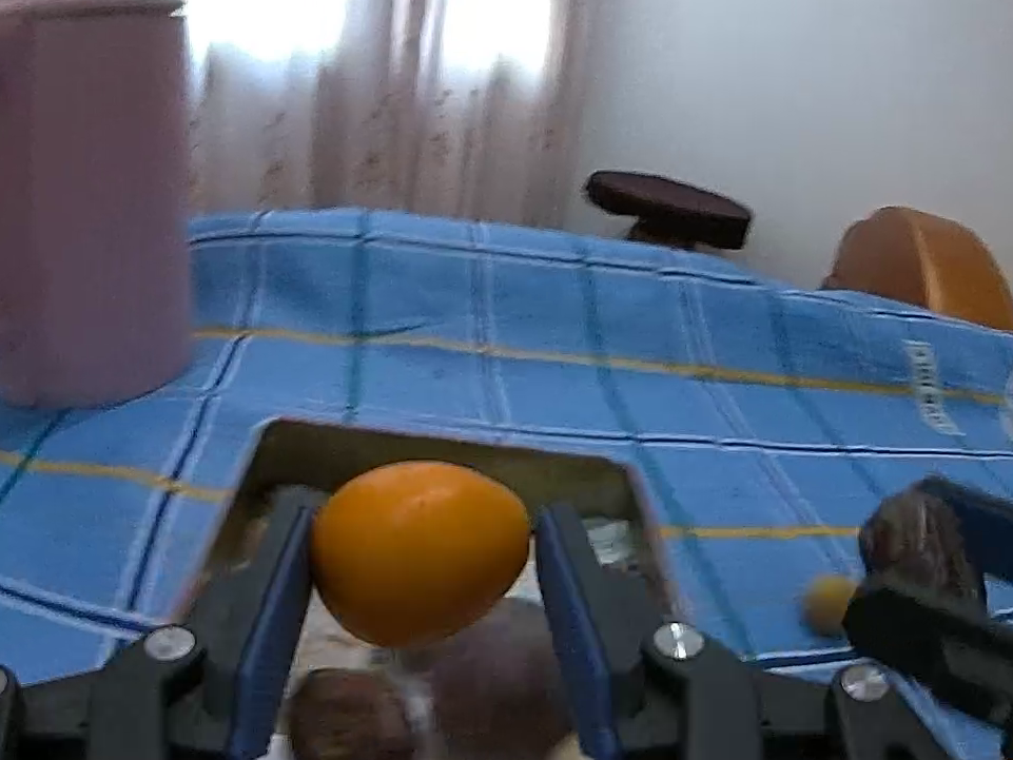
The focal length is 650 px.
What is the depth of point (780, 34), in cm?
197.3
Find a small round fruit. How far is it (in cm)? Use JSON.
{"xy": [416, 547], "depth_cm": 10.2}
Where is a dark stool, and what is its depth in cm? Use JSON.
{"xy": [674, 214], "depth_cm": 195.2}
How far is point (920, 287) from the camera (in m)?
1.127
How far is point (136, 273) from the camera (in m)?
0.308
